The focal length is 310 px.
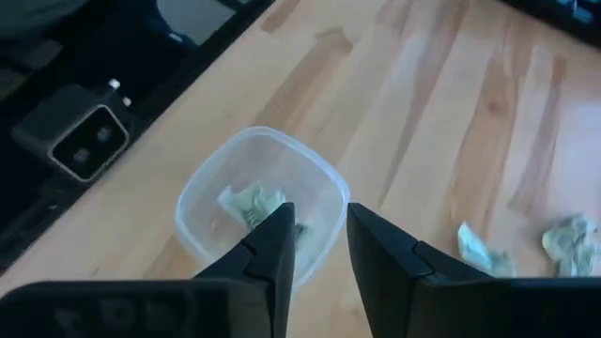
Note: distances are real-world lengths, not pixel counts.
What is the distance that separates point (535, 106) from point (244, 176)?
1.017ft

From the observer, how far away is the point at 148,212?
0.210 m

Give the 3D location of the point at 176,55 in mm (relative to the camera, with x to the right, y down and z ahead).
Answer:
(-108, -100, 270)

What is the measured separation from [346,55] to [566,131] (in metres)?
0.238

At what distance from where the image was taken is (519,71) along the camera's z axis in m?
0.337

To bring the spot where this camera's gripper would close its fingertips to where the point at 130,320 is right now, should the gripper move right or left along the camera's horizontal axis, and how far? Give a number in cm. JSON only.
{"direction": "left", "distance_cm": 3.1}

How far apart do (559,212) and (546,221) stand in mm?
19

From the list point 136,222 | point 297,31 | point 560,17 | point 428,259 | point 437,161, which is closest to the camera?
point 428,259

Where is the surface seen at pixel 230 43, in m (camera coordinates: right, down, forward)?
(-0.064, -0.118, 0.287)

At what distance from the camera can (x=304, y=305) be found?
0.661 feet

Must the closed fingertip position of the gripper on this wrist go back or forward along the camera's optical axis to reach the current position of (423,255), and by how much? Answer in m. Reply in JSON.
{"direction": "back", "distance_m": 0.042}

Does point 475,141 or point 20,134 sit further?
point 475,141

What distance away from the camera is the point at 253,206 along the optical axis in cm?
21.3

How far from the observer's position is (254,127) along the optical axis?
25.2cm

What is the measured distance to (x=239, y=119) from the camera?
0.253 meters

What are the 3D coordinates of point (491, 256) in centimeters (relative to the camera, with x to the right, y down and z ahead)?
(14.7, 6.7, 23.2)

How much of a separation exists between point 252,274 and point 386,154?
0.222m

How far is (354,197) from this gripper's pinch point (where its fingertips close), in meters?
0.135

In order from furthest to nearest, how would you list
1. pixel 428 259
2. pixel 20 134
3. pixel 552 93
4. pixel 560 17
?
pixel 560 17, pixel 552 93, pixel 20 134, pixel 428 259

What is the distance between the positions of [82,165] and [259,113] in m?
0.132

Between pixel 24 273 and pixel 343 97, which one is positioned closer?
pixel 24 273

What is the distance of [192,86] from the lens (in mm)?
259

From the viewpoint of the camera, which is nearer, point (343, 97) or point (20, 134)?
point (20, 134)

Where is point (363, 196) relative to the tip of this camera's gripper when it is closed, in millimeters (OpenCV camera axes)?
(41, 3, 133)

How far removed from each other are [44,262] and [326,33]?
0.298m

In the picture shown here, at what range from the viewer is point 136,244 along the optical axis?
7.89 inches

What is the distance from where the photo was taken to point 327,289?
0.683 ft
